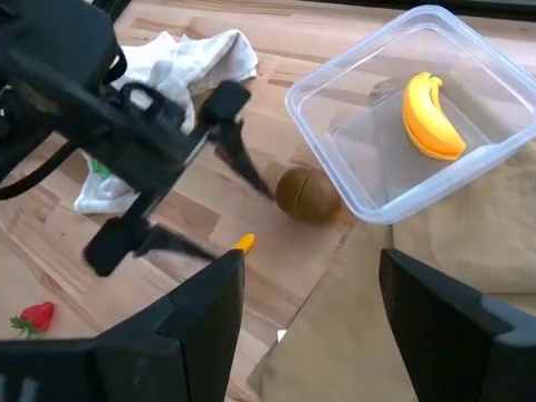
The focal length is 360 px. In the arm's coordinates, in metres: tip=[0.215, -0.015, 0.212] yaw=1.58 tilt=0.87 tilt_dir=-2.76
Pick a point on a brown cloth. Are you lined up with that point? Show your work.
Brown cloth: pixel (517, 235)
Where the gripper would land if lowered straight down: (404, 331)
Error right in the picture ≈ 0.101 m
Error up in the picture ≈ 0.073 m
Picture right, in the arm's axes = (cos(yaw), sin(yaw)) = (cos(1.58), sin(1.58)) = (-0.009, 1.000)
Picture up, in the arm's axes = (-sin(yaw), cos(yaw)) = (-1.000, -0.009)
Move = error right × picture right + error up × picture up = 0.101 × (-0.009, 1.000) + 0.073 × (-1.000, -0.009) = (-0.074, 0.100) m
New position = tip + move = (0.215, -0.015) + (-0.074, 0.100) = (0.141, 0.085) m
Length of the move = √((-0.074)² + 0.100²) = 0.124 m
Lined up (within 0.02 m)? 0.124 ≥ 0.02, so no
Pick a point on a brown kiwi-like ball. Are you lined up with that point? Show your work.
Brown kiwi-like ball: pixel (306, 194)
Where the gripper would land if lowered straight down: (404, 331)
Error right in the picture ≈ -0.070 m
Error up in the picture ≈ 0.123 m
Picture right, in the arm's axes = (cos(yaw), sin(yaw)) = (cos(1.58), sin(1.58)) = (-0.009, 1.000)
Picture up, in the arm's axes = (-sin(yaw), cos(yaw)) = (-1.000, -0.009)
Move = error right × picture right + error up × picture up = -0.070 × (-0.009, 1.000) + 0.123 × (-1.000, -0.009) = (-0.122, -0.071) m
New position = tip + move = (0.215, -0.015) + (-0.122, -0.071) = (0.093, -0.086) m
Length of the move = √((-0.122)² + (-0.071)²) = 0.141 m
Lined up (within 0.02 m)? 0.141 ≥ 0.02, so no
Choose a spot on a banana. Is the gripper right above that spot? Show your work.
Banana: pixel (433, 134)
Where the gripper would land if lowered straight down: (404, 331)
Error right in the picture ≈ 0.050 m
Error up in the picture ≈ 0.163 m
Picture right, in the arm's axes = (cos(yaw), sin(yaw)) = (cos(1.58), sin(1.58)) = (-0.009, 1.000)
Picture up, in the arm's axes = (-sin(yaw), cos(yaw)) = (-1.000, -0.009)
Move = error right × picture right + error up × picture up = 0.050 × (-0.009, 1.000) + 0.163 × (-1.000, -0.009) = (-0.163, 0.049) m
New position = tip + move = (0.215, -0.015) + (-0.163, 0.049) = (0.052, 0.034) m
Length of the move = √((-0.163)² + 0.049²) = 0.170 m
Lined up (within 0.02 m)? 0.170 ≥ 0.02, so no
